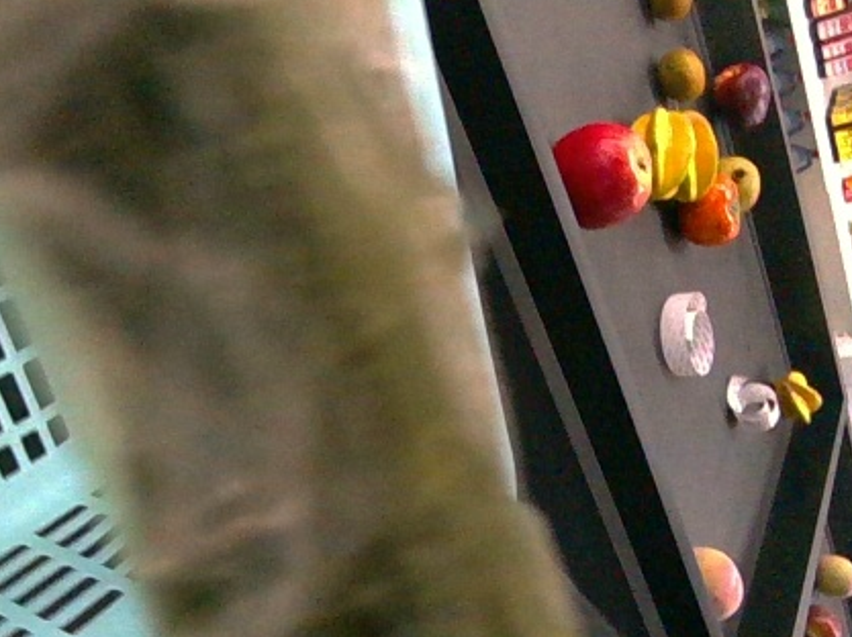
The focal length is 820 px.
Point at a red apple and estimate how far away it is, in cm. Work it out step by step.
Pixel: (605, 162)
Edges: (592, 125), (623, 218)
Apparent size = sqrt((623 - 592)^2 + (218 - 125)^2) = 98 px
Physical size: about 9.1 cm
Distance from the camera = focal length * physical size / apparent size = 820 * 9.1 / 98 = 76.1 cm
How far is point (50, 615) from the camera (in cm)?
29.5
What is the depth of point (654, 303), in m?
0.97
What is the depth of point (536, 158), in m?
0.65
